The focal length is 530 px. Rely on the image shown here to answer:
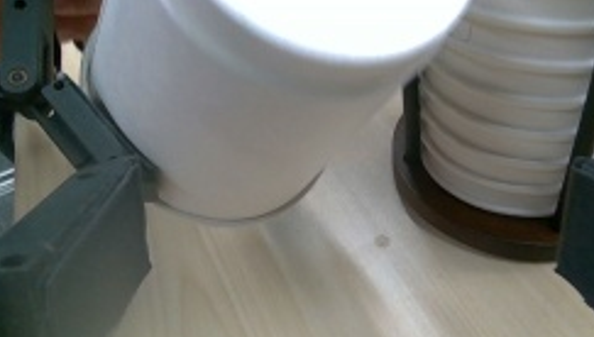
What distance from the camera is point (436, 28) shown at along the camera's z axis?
0.299 ft

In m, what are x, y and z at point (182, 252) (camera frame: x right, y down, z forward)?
(-0.050, 0.036, 0.233)

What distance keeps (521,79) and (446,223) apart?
2.66 inches

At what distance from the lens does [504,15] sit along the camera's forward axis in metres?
0.151

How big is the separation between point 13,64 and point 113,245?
0.087m

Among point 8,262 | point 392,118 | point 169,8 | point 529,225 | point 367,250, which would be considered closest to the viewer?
point 8,262

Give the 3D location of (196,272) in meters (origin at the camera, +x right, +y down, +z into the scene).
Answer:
(-0.042, 0.043, 0.225)

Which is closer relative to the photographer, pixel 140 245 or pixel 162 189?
pixel 140 245

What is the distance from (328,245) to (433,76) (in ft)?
0.267

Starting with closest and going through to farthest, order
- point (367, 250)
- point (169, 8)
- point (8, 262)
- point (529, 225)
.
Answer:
1. point (8, 262)
2. point (169, 8)
3. point (529, 225)
4. point (367, 250)

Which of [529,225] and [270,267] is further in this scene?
[270,267]

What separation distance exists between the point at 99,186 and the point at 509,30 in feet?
0.408

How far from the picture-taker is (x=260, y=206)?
0.500 ft

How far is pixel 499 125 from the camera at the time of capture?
17.6 cm

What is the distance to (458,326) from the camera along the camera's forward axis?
18.8 cm

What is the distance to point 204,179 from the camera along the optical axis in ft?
0.444

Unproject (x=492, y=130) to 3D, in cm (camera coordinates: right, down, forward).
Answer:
(6.6, -1.3, 17.9)

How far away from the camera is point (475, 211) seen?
20.5 centimetres

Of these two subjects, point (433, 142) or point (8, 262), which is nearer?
point (8, 262)

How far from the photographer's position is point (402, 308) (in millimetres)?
197

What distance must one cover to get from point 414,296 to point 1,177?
1415 mm

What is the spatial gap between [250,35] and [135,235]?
3.9 centimetres

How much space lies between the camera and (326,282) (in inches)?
8.30
